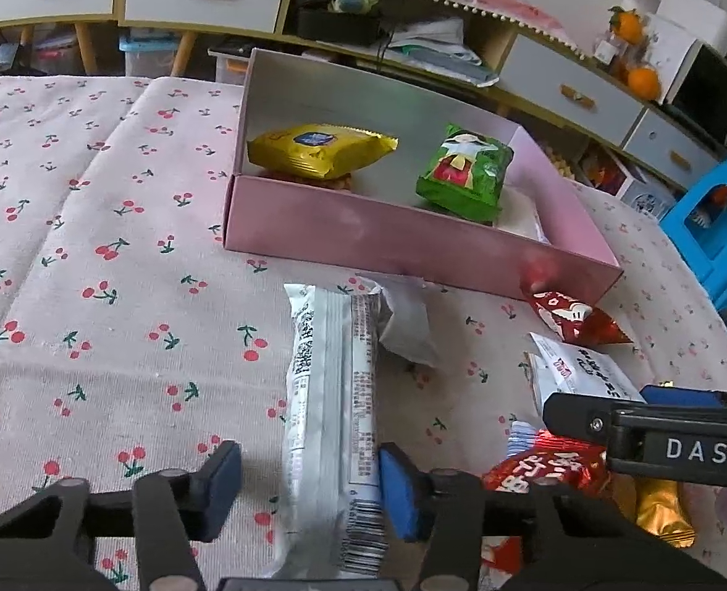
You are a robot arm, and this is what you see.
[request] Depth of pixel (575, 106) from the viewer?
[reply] roughly 109.9 centimetres
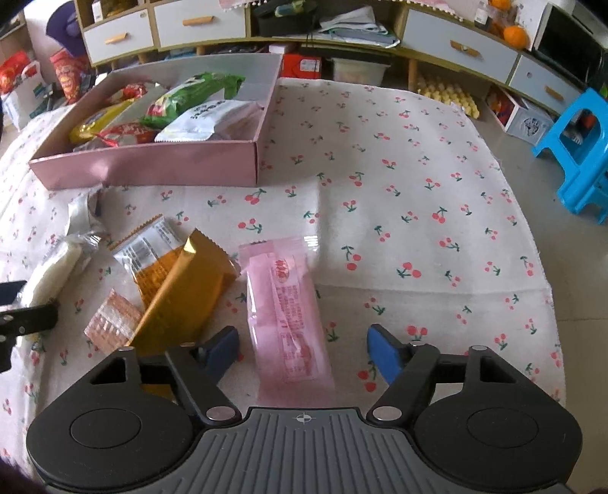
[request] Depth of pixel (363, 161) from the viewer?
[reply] roughly 23.9 centimetres
